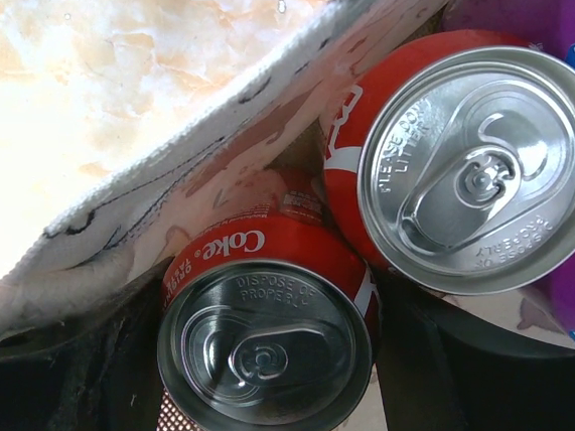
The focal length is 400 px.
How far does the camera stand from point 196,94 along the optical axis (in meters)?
0.19

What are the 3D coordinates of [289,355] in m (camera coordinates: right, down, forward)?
(0.001, 0.034, 0.096)

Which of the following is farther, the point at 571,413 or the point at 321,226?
the point at 321,226

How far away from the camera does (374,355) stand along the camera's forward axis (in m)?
0.10

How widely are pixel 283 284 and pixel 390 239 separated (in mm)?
27

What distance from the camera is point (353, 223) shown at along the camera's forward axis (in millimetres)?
95

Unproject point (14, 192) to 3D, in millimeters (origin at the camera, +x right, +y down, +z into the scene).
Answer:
(-147, -12, 210)

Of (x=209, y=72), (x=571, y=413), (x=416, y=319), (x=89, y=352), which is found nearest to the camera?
(x=571, y=413)

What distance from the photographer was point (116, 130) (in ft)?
0.65

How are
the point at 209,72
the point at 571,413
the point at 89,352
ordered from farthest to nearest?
the point at 209,72 > the point at 89,352 > the point at 571,413

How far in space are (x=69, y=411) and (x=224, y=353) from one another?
36 mm

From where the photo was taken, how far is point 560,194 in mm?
85

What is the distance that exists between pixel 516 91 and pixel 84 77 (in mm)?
191

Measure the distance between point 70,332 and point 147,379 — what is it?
37mm

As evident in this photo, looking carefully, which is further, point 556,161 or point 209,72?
point 209,72

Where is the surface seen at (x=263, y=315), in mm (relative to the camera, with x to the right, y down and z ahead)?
(-6, 24, 94)

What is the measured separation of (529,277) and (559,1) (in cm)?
6.3

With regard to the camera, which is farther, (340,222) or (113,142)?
(113,142)

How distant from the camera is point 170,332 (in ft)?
0.32

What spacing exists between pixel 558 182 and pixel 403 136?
35mm

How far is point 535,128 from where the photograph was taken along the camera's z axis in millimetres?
81

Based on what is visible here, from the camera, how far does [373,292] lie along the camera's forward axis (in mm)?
103

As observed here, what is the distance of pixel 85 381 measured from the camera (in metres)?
0.07
